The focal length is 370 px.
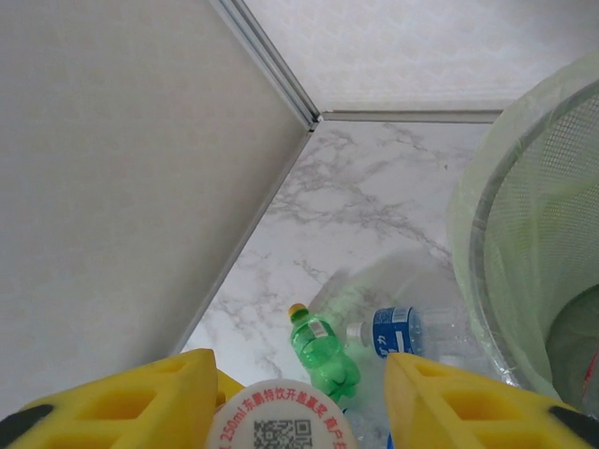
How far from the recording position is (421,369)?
3.14 inches

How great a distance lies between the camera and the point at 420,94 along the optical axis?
0.665m

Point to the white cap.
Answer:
(282, 422)

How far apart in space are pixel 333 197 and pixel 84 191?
1.390 ft

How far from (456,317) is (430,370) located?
432 millimetres

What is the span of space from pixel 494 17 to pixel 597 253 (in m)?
0.326

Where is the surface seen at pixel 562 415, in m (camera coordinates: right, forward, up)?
(0.044, 0.061, -0.031)

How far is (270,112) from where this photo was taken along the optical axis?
83.8 cm

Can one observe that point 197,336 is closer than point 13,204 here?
No

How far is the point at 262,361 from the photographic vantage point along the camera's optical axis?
1.949ft

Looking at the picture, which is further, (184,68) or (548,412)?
(184,68)

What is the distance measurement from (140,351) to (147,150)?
39.0 centimetres

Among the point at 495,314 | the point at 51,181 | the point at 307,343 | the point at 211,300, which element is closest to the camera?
the point at 495,314

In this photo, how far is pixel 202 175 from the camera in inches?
29.23

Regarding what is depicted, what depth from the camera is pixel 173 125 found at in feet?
2.220

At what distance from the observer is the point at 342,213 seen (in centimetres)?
66.3

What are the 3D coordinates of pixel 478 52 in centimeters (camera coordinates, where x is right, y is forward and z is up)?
(26.1, 53.0, 25.4)

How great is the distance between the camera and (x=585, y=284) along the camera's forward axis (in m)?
0.385
